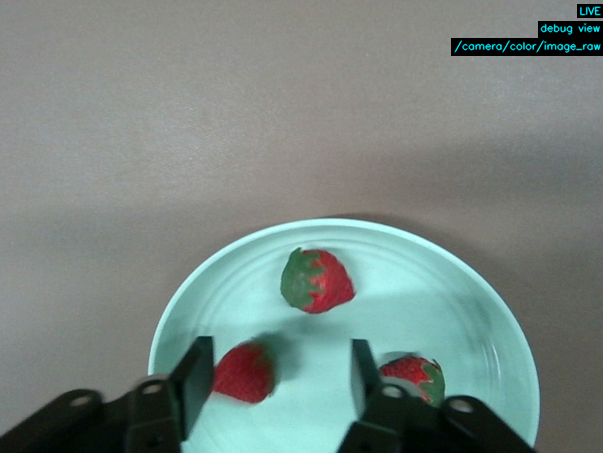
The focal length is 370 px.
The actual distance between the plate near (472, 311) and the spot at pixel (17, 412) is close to 11.9 inches.
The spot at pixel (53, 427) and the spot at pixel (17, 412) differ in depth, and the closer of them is the spot at pixel (53, 427).
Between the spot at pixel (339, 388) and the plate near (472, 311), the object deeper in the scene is the spot at pixel (339, 388).
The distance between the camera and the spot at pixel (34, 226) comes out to 8.6 inches.
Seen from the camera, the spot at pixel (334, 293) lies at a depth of 7.0 inches.
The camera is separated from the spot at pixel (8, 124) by 8.1 inches.
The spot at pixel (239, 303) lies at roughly 8.1 inches from the camera.
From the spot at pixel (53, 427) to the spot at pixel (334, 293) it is 4.7 inches.
